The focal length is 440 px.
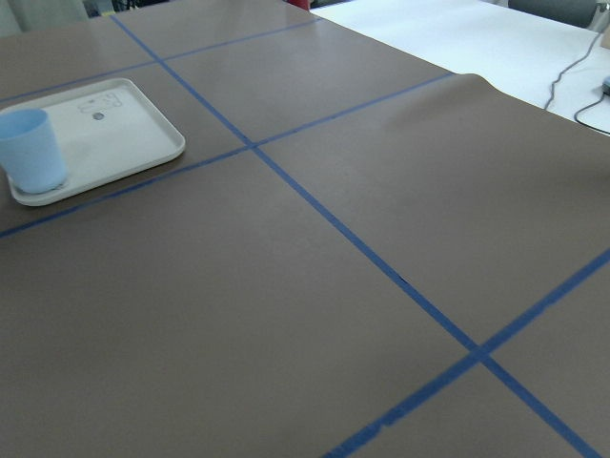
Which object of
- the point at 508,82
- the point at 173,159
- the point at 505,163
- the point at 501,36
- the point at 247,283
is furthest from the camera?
the point at 501,36

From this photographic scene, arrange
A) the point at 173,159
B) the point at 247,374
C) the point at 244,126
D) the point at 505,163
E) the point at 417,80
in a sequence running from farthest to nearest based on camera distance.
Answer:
1. the point at 417,80
2. the point at 244,126
3. the point at 173,159
4. the point at 505,163
5. the point at 247,374

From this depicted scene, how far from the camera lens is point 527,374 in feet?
1.12

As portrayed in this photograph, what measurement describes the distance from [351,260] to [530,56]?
921 millimetres

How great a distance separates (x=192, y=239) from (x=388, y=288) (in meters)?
0.21

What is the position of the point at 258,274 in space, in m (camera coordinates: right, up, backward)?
(-0.047, -0.046, -0.434)

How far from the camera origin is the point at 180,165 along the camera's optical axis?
0.59 meters

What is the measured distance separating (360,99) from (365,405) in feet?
1.66

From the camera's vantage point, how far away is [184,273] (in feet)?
1.44

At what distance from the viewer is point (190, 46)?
3.040ft

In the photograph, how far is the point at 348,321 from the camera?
387mm

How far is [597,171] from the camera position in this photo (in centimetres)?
53.3

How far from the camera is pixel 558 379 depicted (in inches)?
13.29

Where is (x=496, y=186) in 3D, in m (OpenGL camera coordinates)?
(0.224, 0.048, -0.521)

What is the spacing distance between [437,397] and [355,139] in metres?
0.38

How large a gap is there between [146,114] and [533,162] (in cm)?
56.5

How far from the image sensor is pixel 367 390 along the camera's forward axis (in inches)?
13.32

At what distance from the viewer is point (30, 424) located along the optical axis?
330mm

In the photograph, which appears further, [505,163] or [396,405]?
[505,163]

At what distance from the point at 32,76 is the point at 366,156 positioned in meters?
0.69

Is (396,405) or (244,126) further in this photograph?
(244,126)

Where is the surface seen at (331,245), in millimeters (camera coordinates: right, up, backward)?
(26, -19, -459)

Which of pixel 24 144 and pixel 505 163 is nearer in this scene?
pixel 24 144
